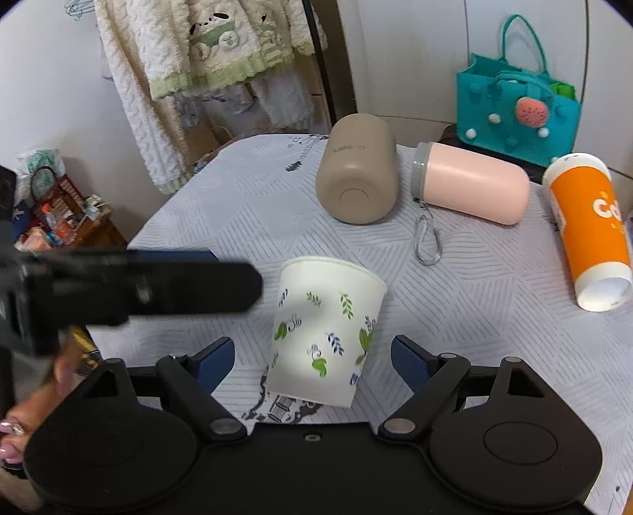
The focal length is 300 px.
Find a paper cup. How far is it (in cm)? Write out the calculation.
Position in the image: (330, 301)
Edge pixels: (308, 400), (337, 260)
Size in the image = sqrt((337 - 308)**2 + (400 - 260)**2) = 143 px
Real size ~ 7.9 cm
Depth = focal length * real size / size in the image = 300 * 7.9 / 143 = 16.6 cm
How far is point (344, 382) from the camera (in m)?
0.152
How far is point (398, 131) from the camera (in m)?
0.820
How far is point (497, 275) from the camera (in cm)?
21.1
